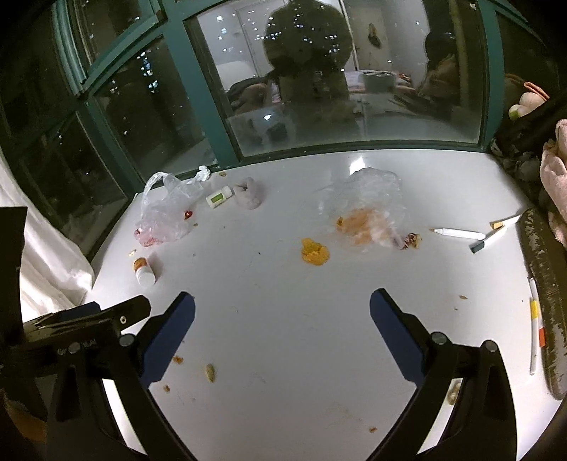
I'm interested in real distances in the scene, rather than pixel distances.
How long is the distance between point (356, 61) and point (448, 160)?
1.158 feet

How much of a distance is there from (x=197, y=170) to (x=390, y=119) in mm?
648

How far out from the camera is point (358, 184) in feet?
1.11

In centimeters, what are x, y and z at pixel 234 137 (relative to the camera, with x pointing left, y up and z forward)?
(13.8, 28.8, 59.5)

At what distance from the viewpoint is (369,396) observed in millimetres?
196

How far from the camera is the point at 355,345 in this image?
0.814ft

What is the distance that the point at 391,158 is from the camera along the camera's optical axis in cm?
49.7

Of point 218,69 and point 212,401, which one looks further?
point 218,69

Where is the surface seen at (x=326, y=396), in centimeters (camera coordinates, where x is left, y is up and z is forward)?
(-5.8, -20.2, 21.2)

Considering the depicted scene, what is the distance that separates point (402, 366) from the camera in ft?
0.22

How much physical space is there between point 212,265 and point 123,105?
2.200 feet

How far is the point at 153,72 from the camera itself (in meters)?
0.43

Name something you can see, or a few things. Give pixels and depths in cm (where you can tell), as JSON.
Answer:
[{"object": "orange-capped white bottle", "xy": [144, 270], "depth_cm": 41.8}, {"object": "dark cap", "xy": [478, 246]}, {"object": "pinkish crumpled wad", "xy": [250, 195], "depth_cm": 45.7}, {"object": "striped stick", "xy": [534, 333]}, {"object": "white pen", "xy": [457, 232], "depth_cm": 29.7}, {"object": "green label", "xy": [220, 197], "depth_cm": 53.1}]

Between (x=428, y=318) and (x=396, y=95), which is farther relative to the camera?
(x=396, y=95)

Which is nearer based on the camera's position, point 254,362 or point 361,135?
point 254,362

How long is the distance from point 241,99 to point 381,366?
0.65m

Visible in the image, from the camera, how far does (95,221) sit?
0.66 m

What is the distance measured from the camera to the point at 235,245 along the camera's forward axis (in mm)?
438
